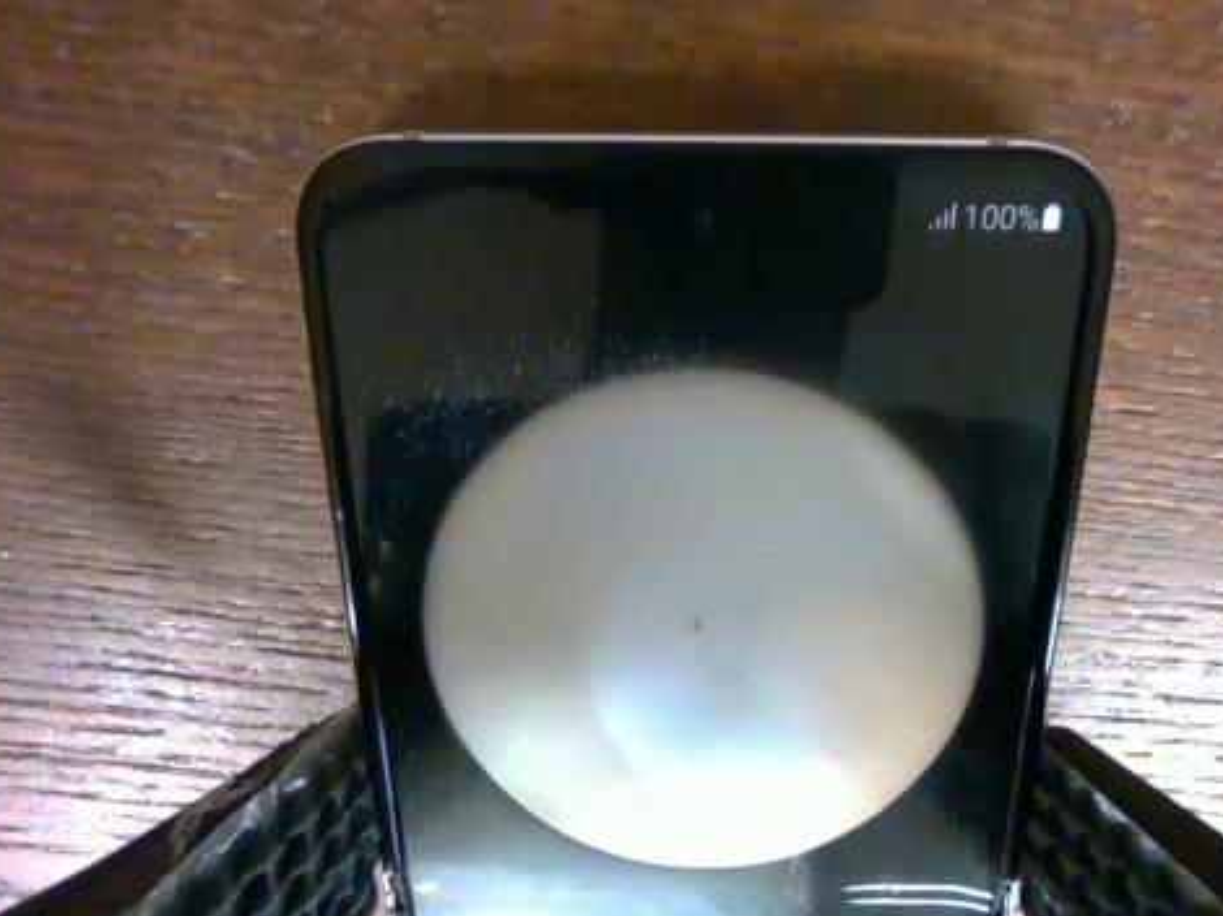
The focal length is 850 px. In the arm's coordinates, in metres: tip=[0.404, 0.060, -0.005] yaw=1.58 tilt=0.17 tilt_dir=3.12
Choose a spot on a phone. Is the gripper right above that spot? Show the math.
Phone: at (875, 271)
Spot straight below the gripper: (708, 768)
Gap right in the image: about 0.013 m
Gap up in the image: about 0.056 m
Image right, in the arm's axes = (cos(yaw), sin(yaw)) = (cos(1.58), sin(1.58)) = (-0.009, 1.000)
Image up, in the arm's axes = (-sin(yaw), cos(yaw)) = (-1.000, -0.009)
Move = gap right * image right + gap up * image up = 0.013 * (-0.009, 1.000) + 0.056 * (-1.000, -0.009) = (-0.056, 0.012) m
Goal = tip + move = (0.404, 0.060) + (-0.056, 0.012) = (0.348, 0.072) m
Distance to move = sqrt((-0.056)^2 + 0.012^2) = 0.057 m
Lined up (within 0.02 m)? 0.057 >= 0.02, so no
